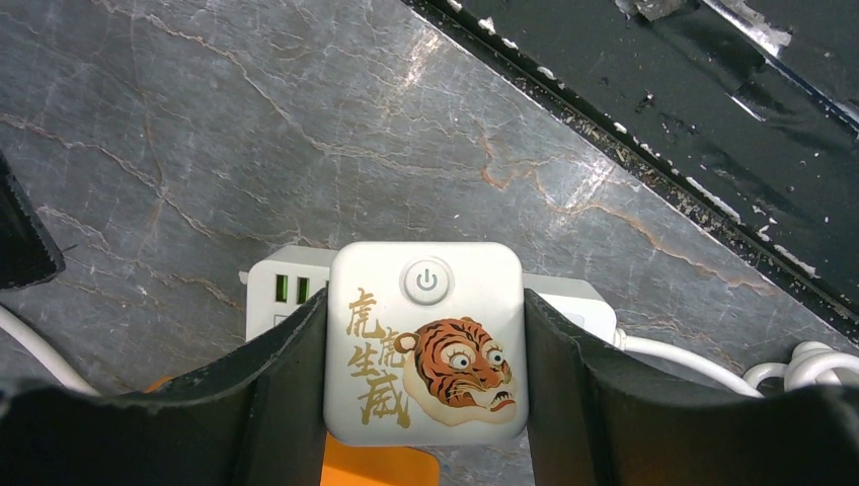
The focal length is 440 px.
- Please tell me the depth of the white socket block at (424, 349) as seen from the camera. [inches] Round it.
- About 5 in from the camera.
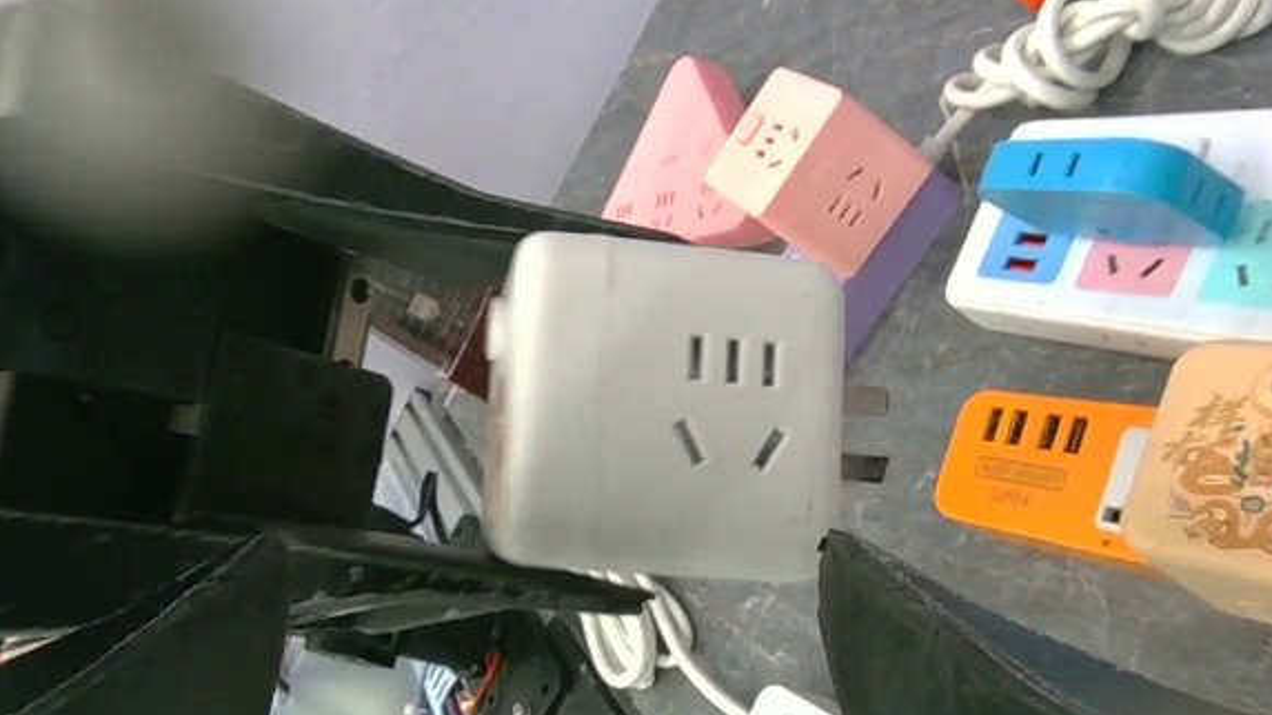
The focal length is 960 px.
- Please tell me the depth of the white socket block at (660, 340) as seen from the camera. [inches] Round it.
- About 6 in from the camera.
